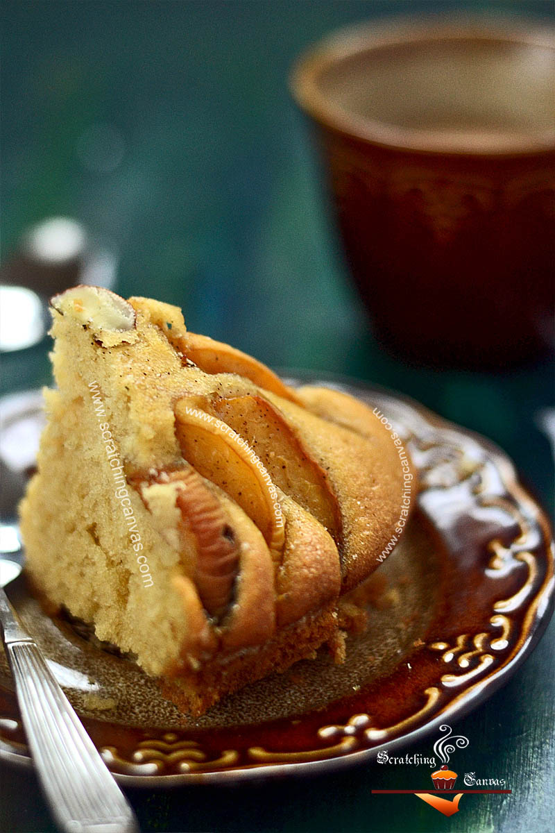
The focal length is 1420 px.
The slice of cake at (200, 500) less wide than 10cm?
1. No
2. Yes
2
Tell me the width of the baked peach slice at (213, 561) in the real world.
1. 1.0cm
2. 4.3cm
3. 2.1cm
3
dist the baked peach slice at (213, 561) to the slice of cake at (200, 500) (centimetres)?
1.3cm.
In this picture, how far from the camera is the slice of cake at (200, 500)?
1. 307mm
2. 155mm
1
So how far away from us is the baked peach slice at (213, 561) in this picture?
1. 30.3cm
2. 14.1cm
1
